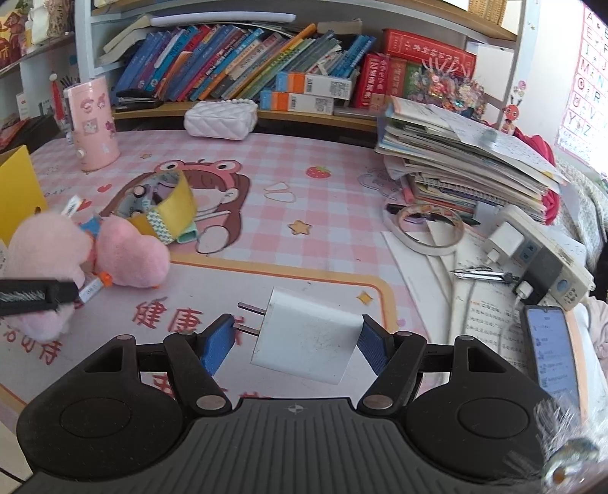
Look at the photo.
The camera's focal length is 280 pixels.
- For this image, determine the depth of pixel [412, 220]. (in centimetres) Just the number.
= 33.1
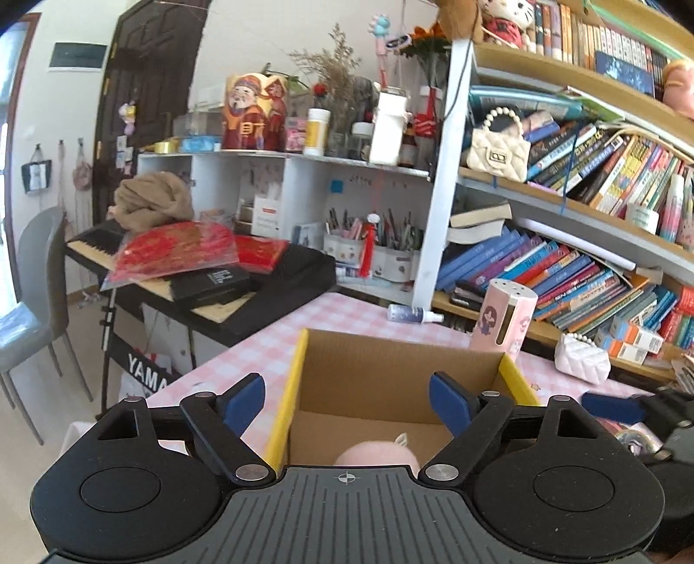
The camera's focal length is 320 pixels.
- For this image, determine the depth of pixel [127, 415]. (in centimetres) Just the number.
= 7.5
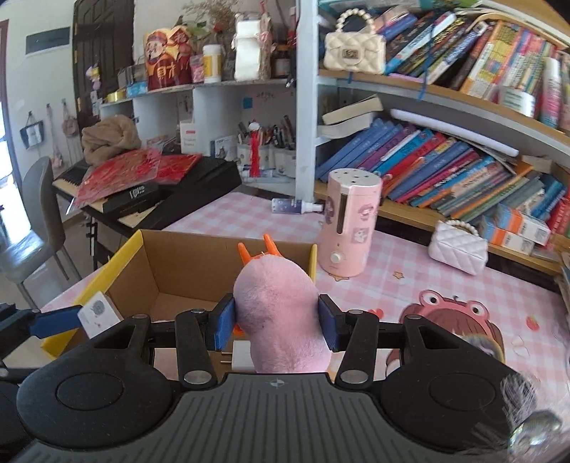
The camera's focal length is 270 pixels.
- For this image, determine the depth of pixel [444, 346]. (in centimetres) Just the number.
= 6.7
